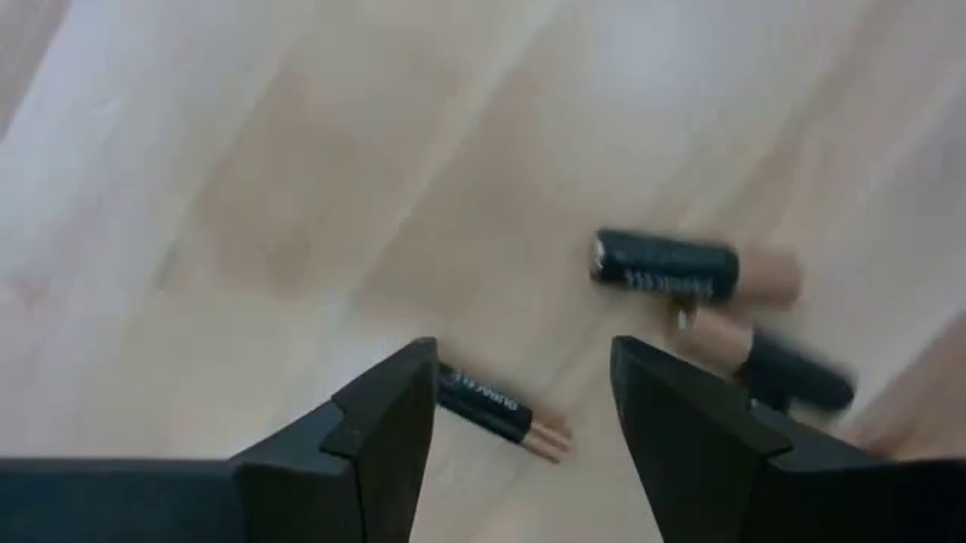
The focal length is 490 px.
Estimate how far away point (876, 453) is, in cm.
14.6
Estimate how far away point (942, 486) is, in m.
0.039
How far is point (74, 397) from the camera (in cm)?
13.8
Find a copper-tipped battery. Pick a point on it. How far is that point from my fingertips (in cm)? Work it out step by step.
Where the fingertips would meet: at (531, 362), depth ≈ 11.0 cm
Copper-tipped battery: at (710, 272), depth ≈ 11.8 cm
Ahead = object depth − fingertip depth = 11.8 − 11.0 = 0.8 cm
Right of the fingertips ≈ 4.4 cm
Down from the fingertips ≈ -2.0 cm
Total distance = √(ahead² + right² + down²) = √(0.8² + 4.4² + (-2.0)²) = 4.9 cm
